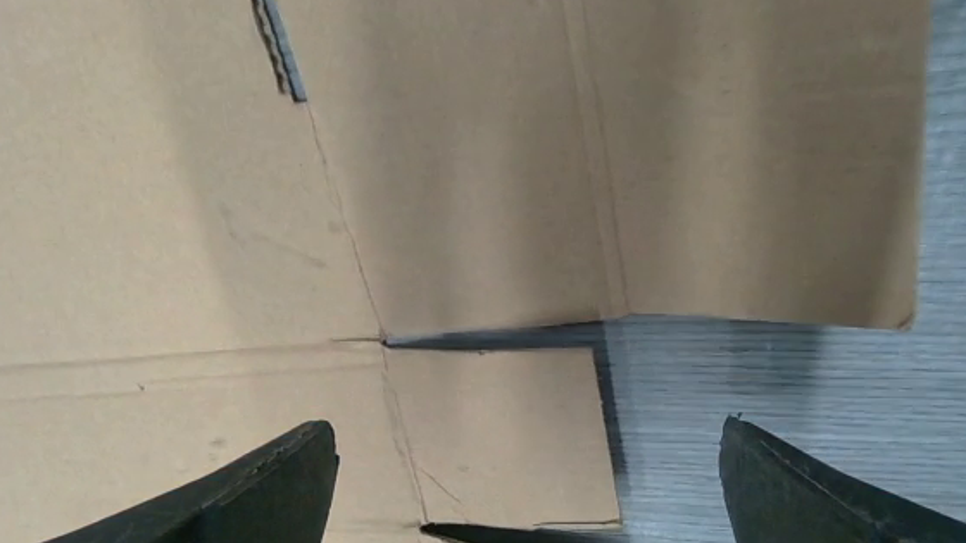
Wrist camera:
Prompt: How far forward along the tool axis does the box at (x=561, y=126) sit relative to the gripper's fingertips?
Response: 4.4 cm from the fingertips.

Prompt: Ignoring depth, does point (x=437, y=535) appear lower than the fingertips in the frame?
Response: Yes.

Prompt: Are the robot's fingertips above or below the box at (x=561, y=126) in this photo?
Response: The robot's fingertips appear below the box at (x=561, y=126) in the photo.

